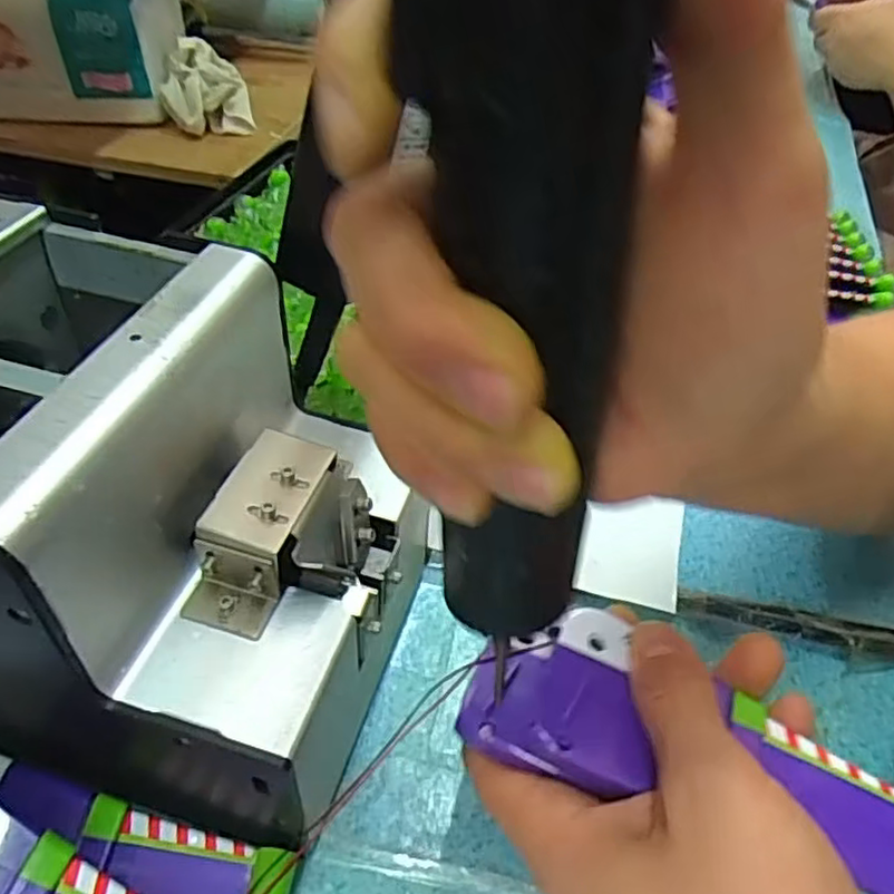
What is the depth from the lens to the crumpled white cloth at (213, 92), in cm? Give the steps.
Opposite edges: (198, 37), (198, 137)
Actual size across the line of sight ≈ 6.7 cm
Size in pixels = 137 - 37 = 100 px
Focal length ≈ 730 px
Distance = focal length · actual size / size in pixels = 730 · 6.7 / 100 = 48.9 cm
